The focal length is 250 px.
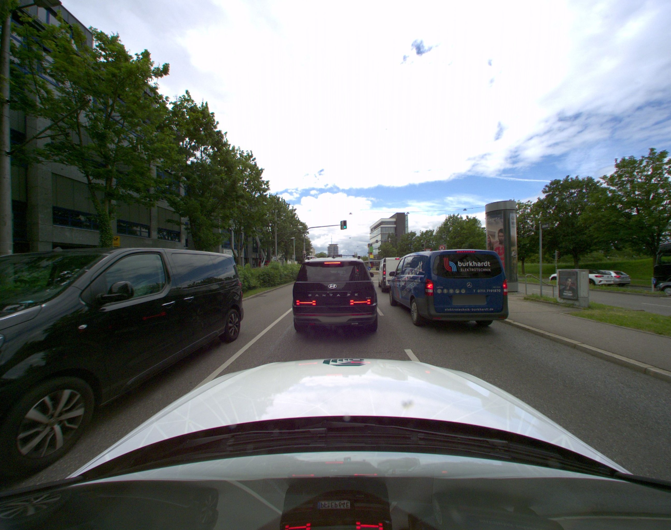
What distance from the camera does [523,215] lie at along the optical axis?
3247 cm

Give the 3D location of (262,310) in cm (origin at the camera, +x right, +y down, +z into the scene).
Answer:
(-279, 166, 897)

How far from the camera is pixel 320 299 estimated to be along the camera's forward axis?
4998 mm

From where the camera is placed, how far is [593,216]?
982 inches

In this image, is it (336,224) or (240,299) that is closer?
(240,299)

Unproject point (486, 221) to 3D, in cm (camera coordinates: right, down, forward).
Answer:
(822, -231, 1407)

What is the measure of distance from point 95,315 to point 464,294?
233 inches

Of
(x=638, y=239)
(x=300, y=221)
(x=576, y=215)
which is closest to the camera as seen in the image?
(x=638, y=239)

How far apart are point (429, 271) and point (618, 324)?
435 cm

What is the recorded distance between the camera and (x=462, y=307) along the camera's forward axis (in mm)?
5461

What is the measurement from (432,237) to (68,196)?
5620cm

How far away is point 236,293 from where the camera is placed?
18.2ft

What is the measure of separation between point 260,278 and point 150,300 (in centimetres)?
1468

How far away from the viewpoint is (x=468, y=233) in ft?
140

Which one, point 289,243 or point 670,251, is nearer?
point 670,251

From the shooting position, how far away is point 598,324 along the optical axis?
5.72 m

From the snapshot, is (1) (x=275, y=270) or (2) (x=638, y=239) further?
(2) (x=638, y=239)

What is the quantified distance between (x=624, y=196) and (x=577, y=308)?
77.1ft

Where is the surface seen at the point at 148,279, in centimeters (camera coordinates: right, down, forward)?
(-240, 20, 316)

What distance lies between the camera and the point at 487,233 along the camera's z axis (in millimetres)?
13959

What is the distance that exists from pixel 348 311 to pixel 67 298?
3877mm

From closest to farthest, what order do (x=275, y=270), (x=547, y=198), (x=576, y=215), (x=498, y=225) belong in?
1. (x=498, y=225)
2. (x=275, y=270)
3. (x=576, y=215)
4. (x=547, y=198)

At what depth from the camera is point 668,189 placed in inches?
768
